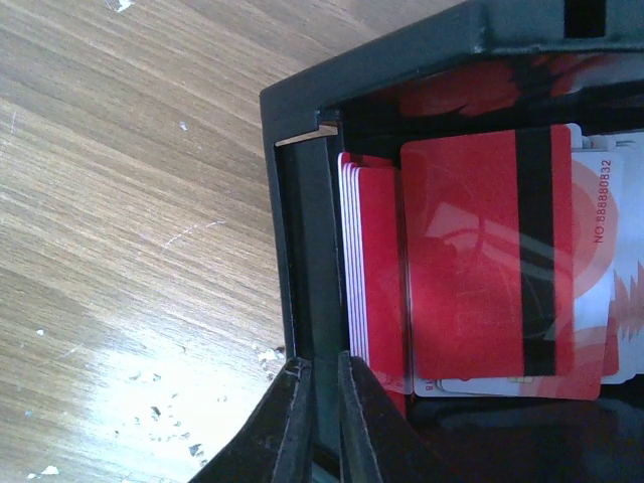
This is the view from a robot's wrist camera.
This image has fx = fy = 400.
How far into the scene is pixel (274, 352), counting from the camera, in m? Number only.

0.147

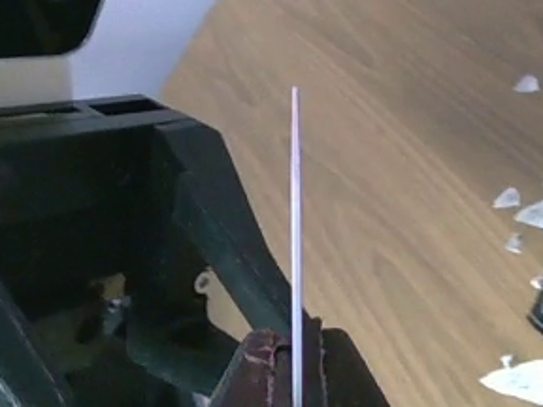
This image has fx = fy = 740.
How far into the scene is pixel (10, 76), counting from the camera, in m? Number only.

0.176

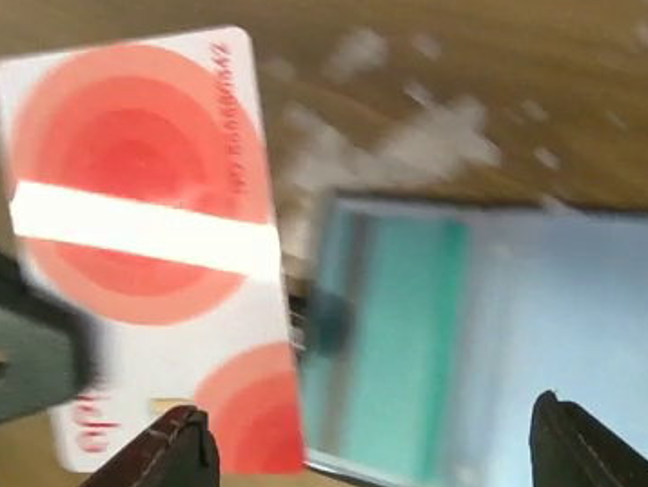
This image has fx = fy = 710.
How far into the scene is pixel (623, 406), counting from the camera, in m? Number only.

0.197

